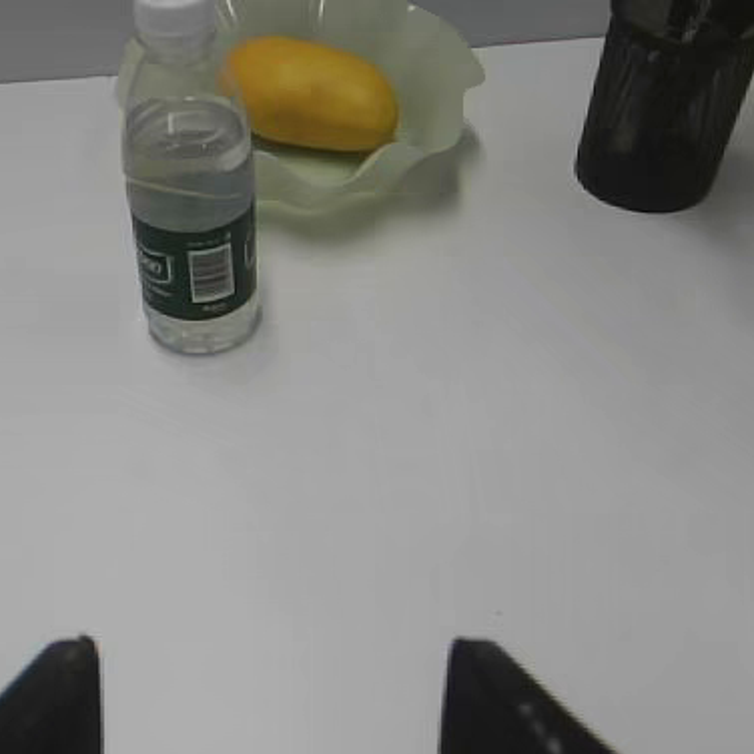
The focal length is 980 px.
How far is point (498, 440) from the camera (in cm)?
45.8
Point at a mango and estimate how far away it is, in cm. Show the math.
Location: (311, 95)
Endpoints: (303, 144), (320, 45)
Size in pixels = √((320 − 303)² + (144 − 45)²) = 100 px
Physical size ≈ 5.9 cm
Depth = focal length × physical size / size in pixels = 980 × 5.9 / 100 = 57.8 cm
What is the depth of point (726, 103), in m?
0.520
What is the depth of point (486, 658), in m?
0.111
